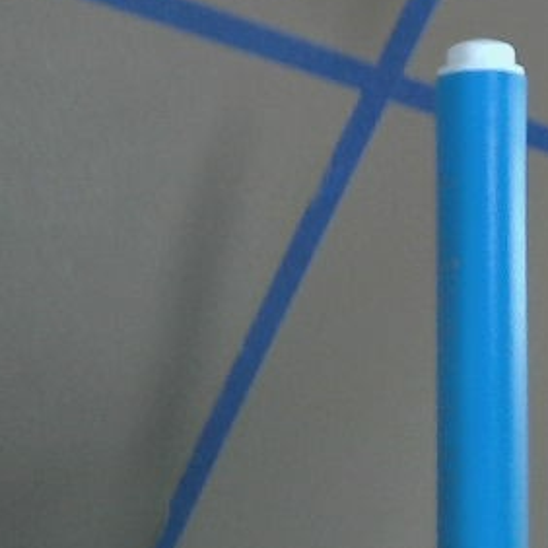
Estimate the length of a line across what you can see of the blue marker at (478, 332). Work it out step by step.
Physical size: about 1.4 cm
Opposite edges: (438, 332), (525, 332)
Size in the image = 525 - 438 = 87 px
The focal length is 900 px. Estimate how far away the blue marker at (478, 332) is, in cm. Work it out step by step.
Depth = focal length * physical size / size in the image = 900 * 1.4 / 87 = 14.5 cm
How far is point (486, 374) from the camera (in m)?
0.140
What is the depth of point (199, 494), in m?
0.337
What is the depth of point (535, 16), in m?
0.301
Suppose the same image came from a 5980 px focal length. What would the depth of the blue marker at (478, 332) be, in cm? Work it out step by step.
Depth = focal length * physical size / size in the image = 5980 * 1.4 / 87 = 96.2 cm
